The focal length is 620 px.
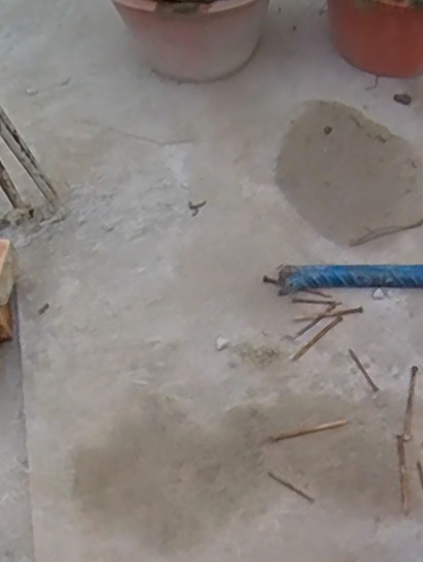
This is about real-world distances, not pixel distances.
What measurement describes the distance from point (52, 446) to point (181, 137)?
389mm

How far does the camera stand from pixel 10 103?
2.660 ft

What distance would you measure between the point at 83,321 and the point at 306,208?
10.92 inches

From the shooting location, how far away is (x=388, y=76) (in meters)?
0.785

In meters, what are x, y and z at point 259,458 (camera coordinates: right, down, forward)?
(0.045, 0.165, 0.578)

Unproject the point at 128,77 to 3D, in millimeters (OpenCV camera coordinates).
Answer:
(-109, -270, 816)

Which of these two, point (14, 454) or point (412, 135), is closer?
point (14, 454)

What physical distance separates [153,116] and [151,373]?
0.340 meters

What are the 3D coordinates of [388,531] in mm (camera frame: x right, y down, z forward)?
(156, 220, 542)

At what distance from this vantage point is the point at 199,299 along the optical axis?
2.163 ft

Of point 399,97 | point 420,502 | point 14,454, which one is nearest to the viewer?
point 420,502

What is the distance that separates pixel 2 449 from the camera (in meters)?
0.618

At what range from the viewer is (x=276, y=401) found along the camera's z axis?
0.604 meters

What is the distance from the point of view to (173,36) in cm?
71.3

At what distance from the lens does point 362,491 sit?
0.558 meters

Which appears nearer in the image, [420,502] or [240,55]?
[420,502]

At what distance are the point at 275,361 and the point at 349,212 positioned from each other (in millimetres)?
194

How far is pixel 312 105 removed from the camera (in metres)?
0.769

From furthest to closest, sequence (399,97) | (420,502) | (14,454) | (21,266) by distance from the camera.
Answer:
(399,97), (21,266), (14,454), (420,502)

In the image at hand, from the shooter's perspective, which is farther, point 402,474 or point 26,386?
point 26,386

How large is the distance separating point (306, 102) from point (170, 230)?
248 millimetres

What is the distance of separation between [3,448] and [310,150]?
472 millimetres

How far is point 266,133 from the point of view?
0.756 m
